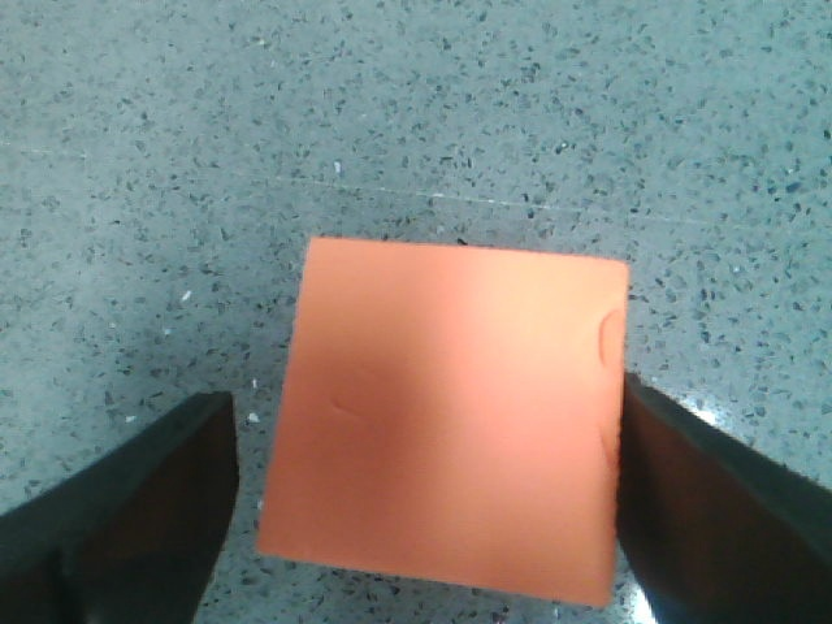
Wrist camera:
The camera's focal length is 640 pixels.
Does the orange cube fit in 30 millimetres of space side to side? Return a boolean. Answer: False
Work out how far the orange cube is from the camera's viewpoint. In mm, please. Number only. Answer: 112
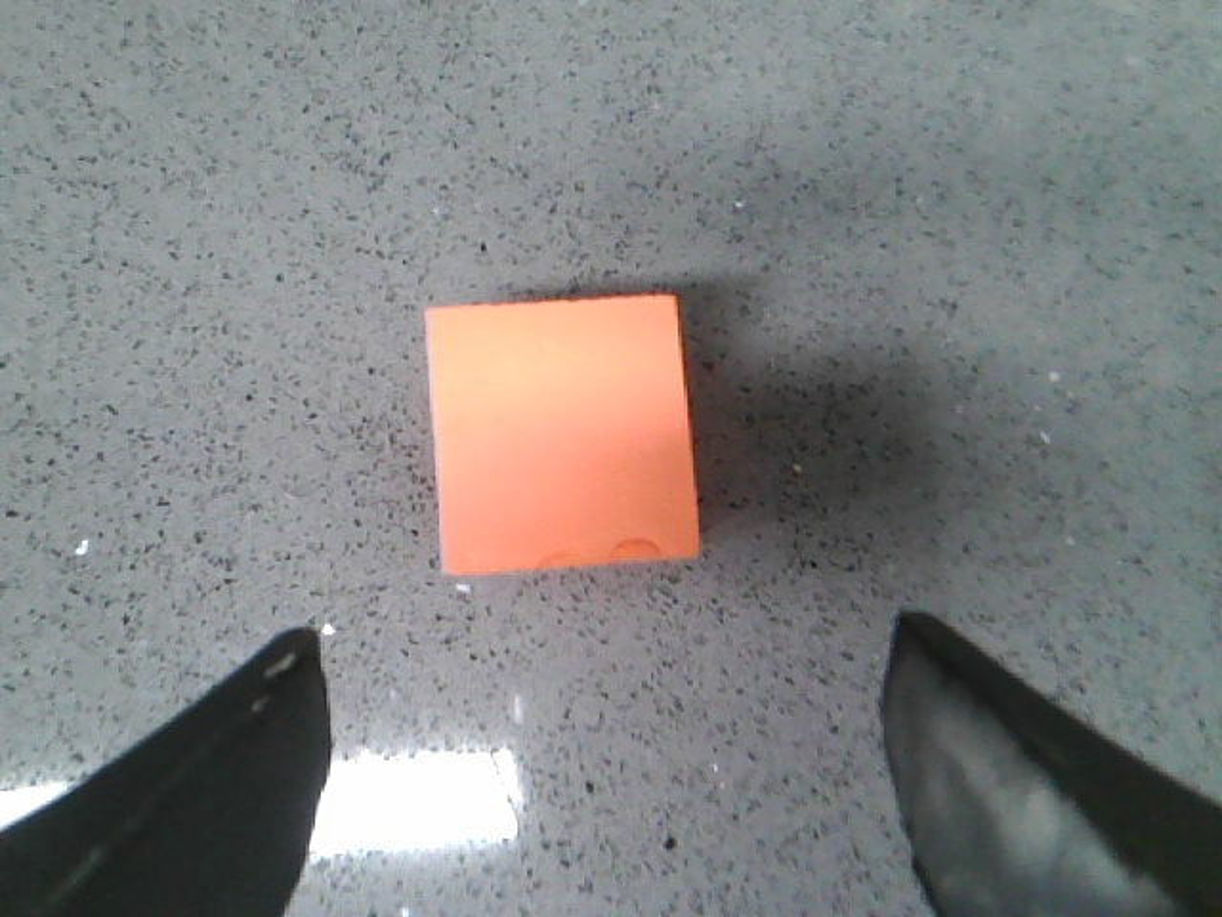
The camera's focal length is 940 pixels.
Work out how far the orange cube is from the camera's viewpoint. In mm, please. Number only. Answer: 216
